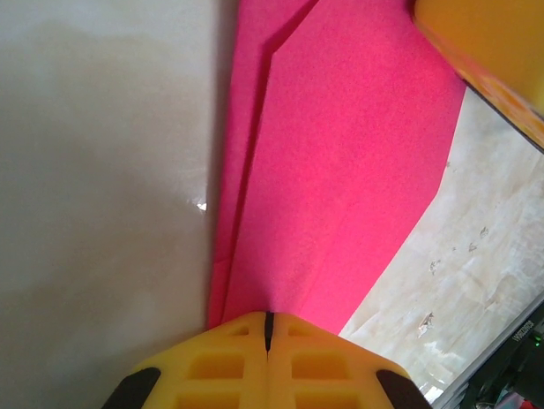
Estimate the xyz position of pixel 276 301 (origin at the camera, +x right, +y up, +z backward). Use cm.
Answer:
(0.1, -2.6, -9.2)

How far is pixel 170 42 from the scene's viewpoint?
0.177 ft

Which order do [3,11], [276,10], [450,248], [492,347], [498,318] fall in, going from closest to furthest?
[3,11] < [276,10] < [450,248] < [498,318] < [492,347]

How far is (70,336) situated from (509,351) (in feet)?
1.316

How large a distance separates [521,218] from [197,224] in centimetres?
22.1

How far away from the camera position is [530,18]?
0.062 meters

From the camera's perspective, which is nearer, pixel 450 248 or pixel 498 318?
pixel 450 248

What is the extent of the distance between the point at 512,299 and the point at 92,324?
1.077ft

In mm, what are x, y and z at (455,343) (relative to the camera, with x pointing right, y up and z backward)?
(120, -91, -227)

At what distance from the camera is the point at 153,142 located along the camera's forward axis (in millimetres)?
58

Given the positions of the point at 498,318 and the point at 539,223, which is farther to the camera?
the point at 498,318

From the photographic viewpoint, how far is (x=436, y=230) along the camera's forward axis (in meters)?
0.143

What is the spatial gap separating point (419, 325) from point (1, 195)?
0.583 ft

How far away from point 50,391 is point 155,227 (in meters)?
0.036

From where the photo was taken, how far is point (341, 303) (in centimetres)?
11.6

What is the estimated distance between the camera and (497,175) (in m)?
0.162

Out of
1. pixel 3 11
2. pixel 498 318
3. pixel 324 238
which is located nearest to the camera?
pixel 3 11

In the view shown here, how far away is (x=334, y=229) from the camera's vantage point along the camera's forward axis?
0.315ft

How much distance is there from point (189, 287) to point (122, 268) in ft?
0.053

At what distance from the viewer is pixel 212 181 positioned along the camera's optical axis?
0.224 feet

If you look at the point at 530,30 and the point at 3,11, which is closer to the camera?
the point at 3,11

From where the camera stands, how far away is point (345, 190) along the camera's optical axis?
0.093 metres

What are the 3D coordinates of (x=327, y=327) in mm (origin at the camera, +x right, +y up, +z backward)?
(19, -41, -116)
